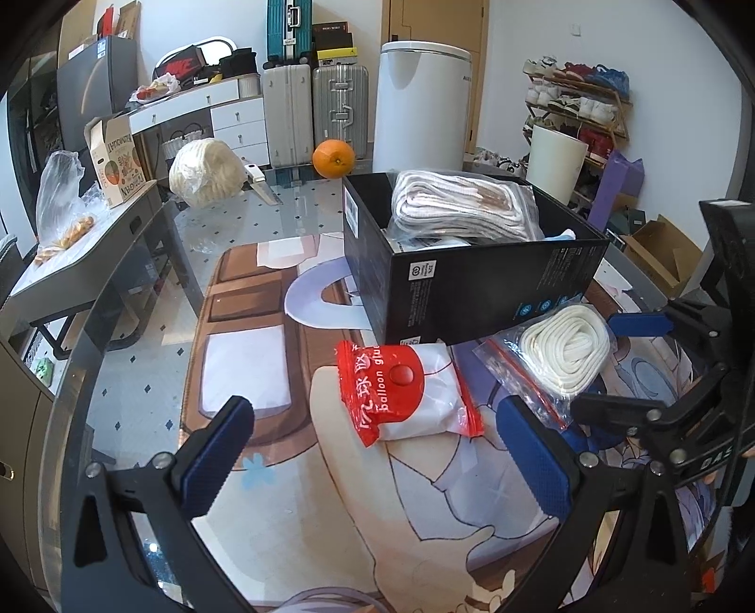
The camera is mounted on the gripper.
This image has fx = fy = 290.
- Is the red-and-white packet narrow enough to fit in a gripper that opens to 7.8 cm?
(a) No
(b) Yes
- b
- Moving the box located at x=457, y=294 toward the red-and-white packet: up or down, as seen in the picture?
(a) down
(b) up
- a
